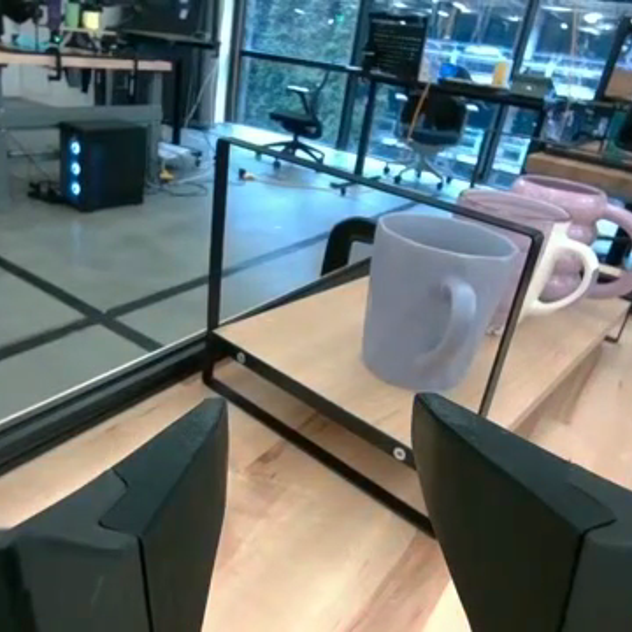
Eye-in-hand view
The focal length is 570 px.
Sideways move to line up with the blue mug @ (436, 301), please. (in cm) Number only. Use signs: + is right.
8.9
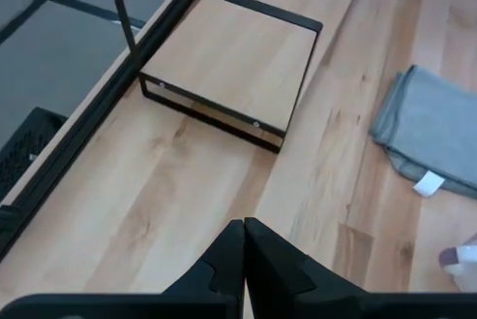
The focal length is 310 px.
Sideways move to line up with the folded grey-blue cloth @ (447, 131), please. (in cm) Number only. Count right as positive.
28.5
